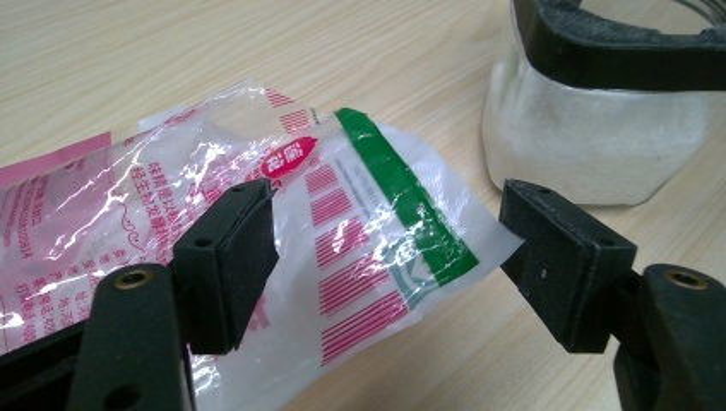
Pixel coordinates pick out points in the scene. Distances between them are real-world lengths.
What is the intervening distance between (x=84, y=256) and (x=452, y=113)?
0.18 meters

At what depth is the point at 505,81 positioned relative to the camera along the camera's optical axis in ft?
0.50

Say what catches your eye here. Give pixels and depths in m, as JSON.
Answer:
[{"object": "frosted jar", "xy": [589, 144], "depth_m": 0.137}]

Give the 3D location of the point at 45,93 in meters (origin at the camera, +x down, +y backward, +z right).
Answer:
(-0.075, -0.246, -0.211)

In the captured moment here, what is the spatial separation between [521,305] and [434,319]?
35 millimetres

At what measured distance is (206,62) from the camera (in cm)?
25.4

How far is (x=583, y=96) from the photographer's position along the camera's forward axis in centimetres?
12.3

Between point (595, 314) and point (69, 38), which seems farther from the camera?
point (69, 38)

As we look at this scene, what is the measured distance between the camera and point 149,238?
0.445 ft

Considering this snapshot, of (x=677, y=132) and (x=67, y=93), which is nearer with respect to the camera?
(x=677, y=132)

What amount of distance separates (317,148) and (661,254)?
0.15 metres

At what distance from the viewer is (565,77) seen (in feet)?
0.37

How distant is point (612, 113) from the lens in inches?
4.92

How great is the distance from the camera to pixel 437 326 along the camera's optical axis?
14.3 cm

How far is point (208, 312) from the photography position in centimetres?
7.3

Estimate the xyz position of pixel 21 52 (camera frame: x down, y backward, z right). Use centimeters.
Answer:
(-11.5, -27.7, -25.5)

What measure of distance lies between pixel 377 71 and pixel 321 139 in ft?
0.41

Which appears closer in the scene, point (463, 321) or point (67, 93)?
point (463, 321)
